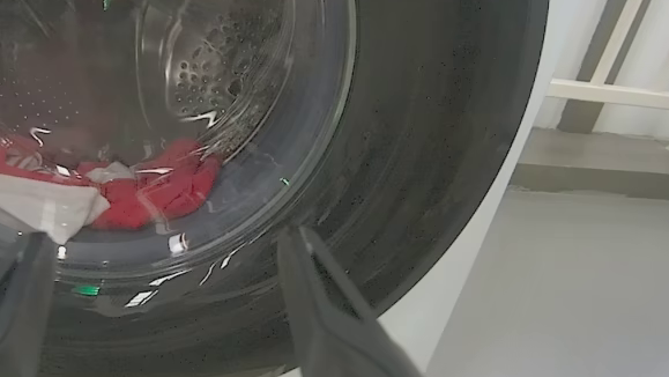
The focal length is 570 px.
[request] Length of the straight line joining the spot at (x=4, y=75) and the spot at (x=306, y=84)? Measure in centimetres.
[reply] Approx. 19.7 cm.
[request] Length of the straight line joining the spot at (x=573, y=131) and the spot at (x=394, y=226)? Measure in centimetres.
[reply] Approx. 120.7 cm.
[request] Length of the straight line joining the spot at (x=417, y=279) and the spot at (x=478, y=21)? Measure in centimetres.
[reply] Approx. 16.0 cm.
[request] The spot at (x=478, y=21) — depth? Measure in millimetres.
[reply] Approx. 308 mm.
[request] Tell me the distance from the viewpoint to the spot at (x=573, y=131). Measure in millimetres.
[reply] Approx. 1450 mm.
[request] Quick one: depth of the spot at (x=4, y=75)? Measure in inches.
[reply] Approx. 12.8 in.
